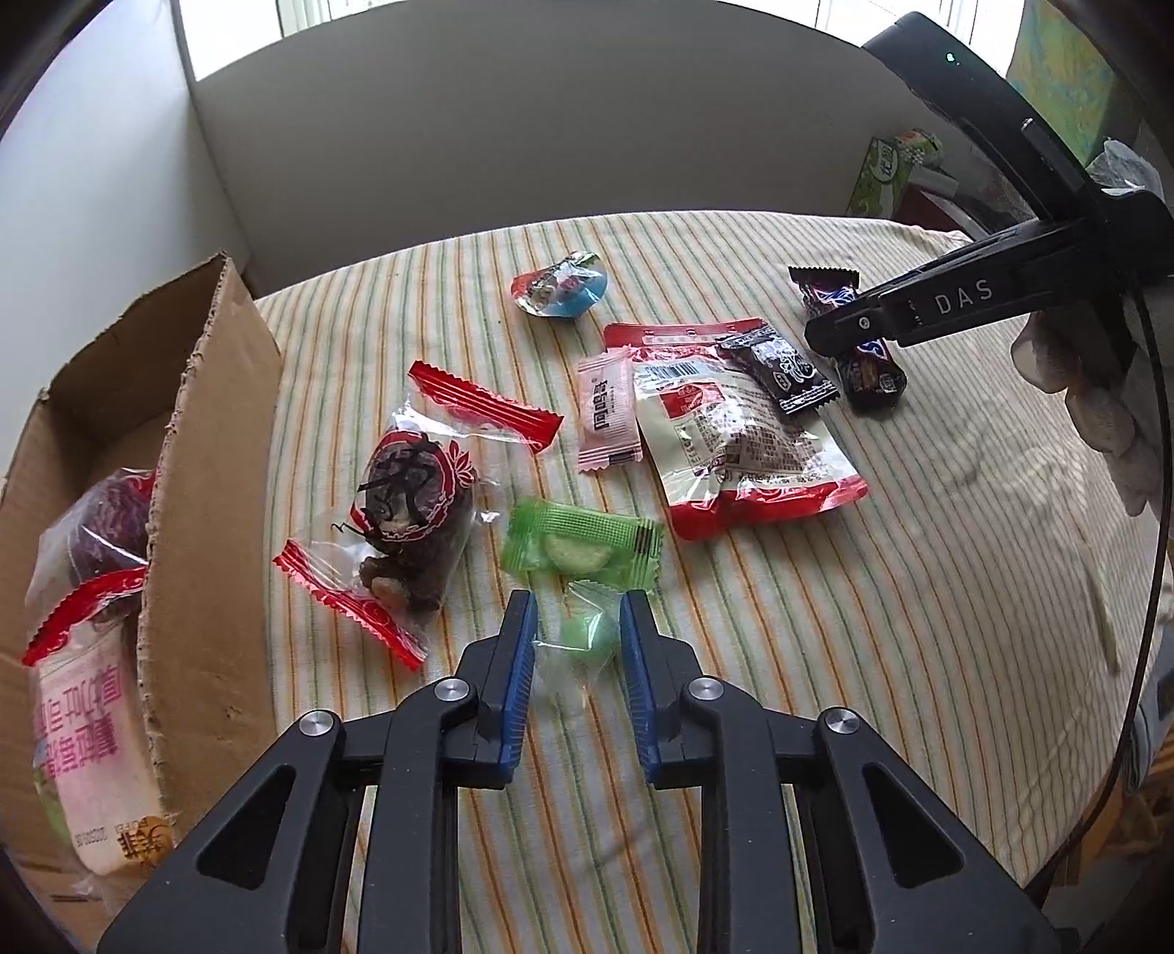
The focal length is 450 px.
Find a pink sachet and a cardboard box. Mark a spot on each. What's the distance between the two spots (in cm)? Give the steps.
Pink sachet: at (606, 412), depth ~ 15.4 cm
Cardboard box: at (199, 500), depth ~ 9.0 cm
Gap across the image ~ 11.6 cm
Depth gap = 15.4 - 9.0 = 6.4 cm
Total distance = sqrt(gap across the image**2 + depth gap**2) = sqrt(11.6**2 + 6.4**2) = 13.2 cm
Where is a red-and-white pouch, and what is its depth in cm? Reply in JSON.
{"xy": [734, 441], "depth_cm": 13.8}
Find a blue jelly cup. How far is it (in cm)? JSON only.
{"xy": [562, 294], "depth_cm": 17.0}
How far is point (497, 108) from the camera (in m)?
0.437
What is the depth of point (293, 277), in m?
0.552
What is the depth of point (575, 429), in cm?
15.8
